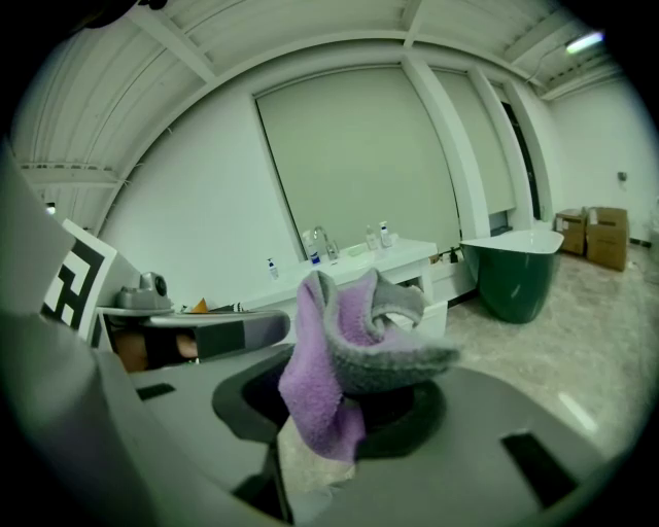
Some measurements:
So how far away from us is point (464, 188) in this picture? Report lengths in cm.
105.4cm
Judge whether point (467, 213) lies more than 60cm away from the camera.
yep
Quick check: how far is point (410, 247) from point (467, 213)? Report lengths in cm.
97.1cm
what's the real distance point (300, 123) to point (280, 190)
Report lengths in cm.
65.6cm
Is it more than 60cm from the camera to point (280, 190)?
yep
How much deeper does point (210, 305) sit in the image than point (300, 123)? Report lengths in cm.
24.4cm
